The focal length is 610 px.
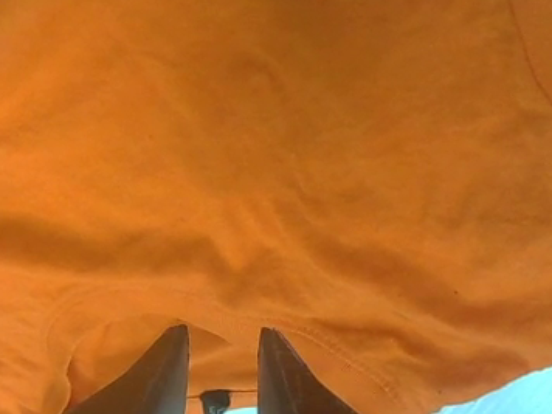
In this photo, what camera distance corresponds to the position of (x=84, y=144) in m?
0.19

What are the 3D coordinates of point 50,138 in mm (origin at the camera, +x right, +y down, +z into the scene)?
(-71, -21, 186)

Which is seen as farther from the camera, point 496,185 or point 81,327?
point 81,327

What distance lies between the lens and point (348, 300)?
0.20 metres

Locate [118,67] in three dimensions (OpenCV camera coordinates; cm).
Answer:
(-4.3, -3.8, 16.4)

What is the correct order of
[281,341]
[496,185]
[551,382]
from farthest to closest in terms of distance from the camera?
[551,382] > [496,185] > [281,341]

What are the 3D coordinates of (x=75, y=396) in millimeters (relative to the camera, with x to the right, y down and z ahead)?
(-101, 95, 288)

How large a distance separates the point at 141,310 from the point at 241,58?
12.1 centimetres

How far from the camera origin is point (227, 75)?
0.16m

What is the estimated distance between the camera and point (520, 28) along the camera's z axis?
0.14m

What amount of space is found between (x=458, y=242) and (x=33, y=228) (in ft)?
0.48

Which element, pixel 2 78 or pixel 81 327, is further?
pixel 81 327

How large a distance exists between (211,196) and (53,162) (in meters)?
0.05

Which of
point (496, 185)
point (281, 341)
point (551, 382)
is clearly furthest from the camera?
point (551, 382)

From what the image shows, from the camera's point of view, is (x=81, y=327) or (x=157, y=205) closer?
(x=157, y=205)

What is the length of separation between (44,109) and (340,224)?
9.5cm

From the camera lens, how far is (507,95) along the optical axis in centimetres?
15.0

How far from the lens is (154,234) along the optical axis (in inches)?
8.17

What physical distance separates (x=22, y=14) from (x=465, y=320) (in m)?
0.16

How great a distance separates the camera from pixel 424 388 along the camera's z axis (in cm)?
22.0

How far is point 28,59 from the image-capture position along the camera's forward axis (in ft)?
0.55

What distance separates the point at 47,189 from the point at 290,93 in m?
0.10

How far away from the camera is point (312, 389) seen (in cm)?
10.2
